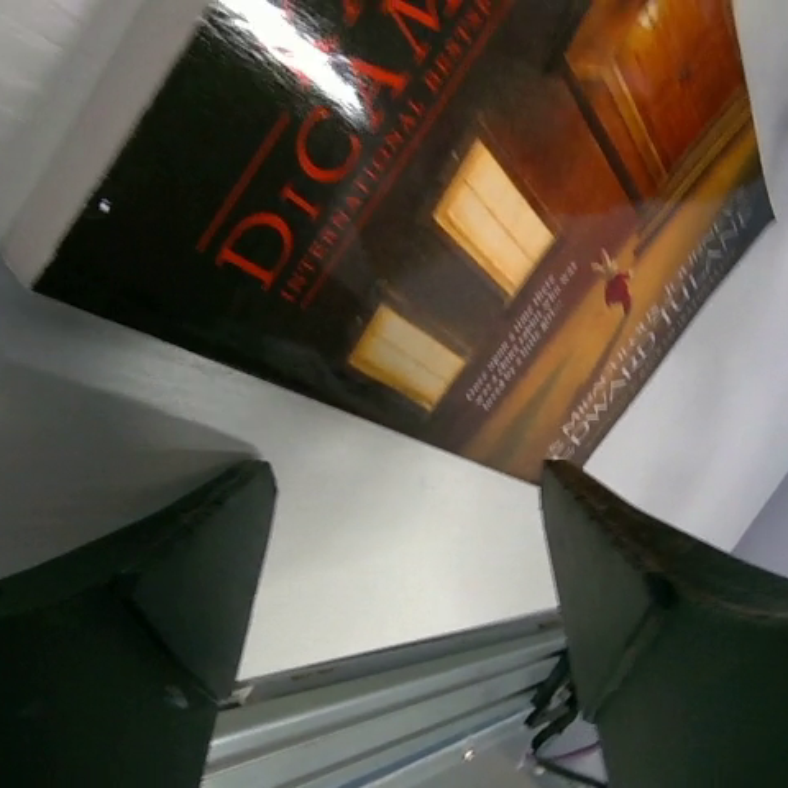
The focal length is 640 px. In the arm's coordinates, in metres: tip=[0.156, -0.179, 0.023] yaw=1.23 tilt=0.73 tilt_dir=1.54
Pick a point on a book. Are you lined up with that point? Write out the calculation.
Book: pixel (445, 217)
Spot straight below the gripper: (354, 429)
Error right in the picture: about 0.024 m
Error up in the picture: about 0.051 m
Picture right, in the arm's axes = (cos(yaw), sin(yaw)) = (cos(1.23), sin(1.23)) = (0.334, 0.942)
Picture up, in the arm's axes = (-sin(yaw), cos(yaw)) = (-0.942, 0.334)
Move = error right * picture right + error up * picture up = 0.024 * (0.334, 0.942) + 0.051 * (-0.942, 0.334) = (-0.040, 0.040) m
Goal = tip + move = (0.156, -0.179) + (-0.040, 0.040) = (0.116, -0.139) m
Length of the move = sqrt((-0.040)^2 + 0.040^2) = 0.057 m
Lined up (within 0.02 m)? 0.057 >= 0.02, so no
